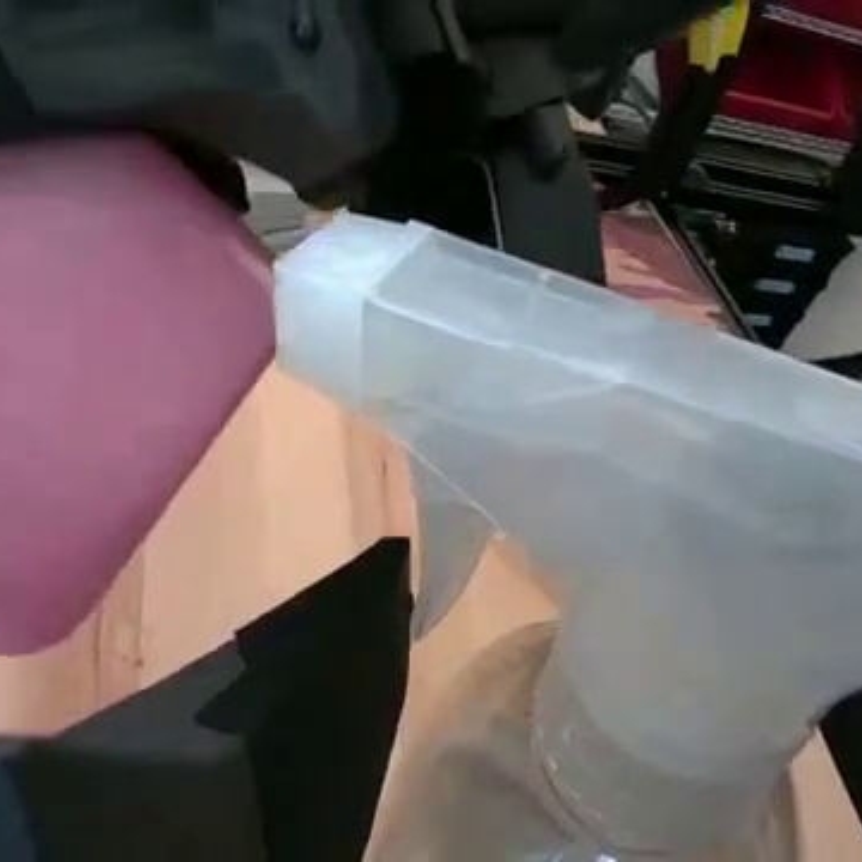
how far left-right is the pink case at pixel x=15, y=319 relative to the hand
[centimeters] Number only. Positive means right.
=> -7.9
What's the z-distance of the pink case at pixel x=15, y=319 from the camera? [centimeters] Number only.
=> 10.3
Where does the pink case at pixel x=15, y=319 lie vertically with respect to the gripper's line of approach, according to the wrist camera? [centimeters] Number only. Count up as positive.
=> 3.5
